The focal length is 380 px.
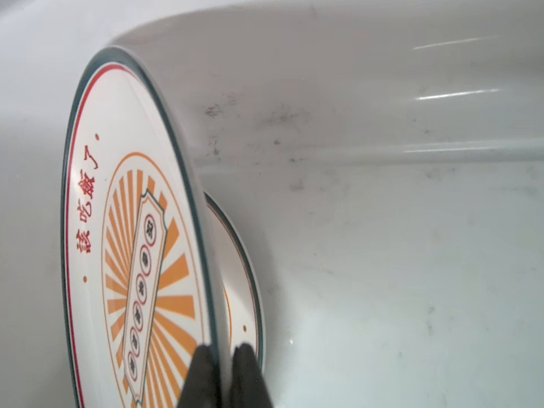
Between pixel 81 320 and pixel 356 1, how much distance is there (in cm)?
19.8

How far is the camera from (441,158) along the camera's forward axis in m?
0.19

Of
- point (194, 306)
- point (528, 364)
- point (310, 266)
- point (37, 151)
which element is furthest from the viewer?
point (37, 151)

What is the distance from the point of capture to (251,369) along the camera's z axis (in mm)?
89

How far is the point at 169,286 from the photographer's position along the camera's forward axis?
136 mm

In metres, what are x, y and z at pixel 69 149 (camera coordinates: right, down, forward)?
(-0.110, -0.027, 0.194)

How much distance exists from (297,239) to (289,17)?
0.13 metres

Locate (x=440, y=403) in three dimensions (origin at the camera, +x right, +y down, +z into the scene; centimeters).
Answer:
(7.3, 8.1, 19.7)

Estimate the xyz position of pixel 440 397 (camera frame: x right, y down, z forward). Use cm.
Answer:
(7.3, 7.9, 19.7)

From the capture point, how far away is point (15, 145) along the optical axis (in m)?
0.26

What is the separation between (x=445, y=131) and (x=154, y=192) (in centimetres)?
13.4

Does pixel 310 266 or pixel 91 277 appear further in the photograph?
pixel 310 266

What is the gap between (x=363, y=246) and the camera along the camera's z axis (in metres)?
0.21

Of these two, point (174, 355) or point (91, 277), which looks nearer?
point (174, 355)

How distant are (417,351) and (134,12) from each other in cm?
18.6

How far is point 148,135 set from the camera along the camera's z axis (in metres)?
0.13

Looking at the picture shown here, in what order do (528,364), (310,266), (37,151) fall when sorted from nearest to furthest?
(528,364) → (310,266) → (37,151)

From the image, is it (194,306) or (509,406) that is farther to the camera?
(509,406)

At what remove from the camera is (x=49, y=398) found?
299 millimetres

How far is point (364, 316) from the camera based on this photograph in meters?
0.21

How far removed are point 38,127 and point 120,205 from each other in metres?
0.15

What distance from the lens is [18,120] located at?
0.802ft

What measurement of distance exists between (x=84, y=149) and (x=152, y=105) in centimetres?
8.3
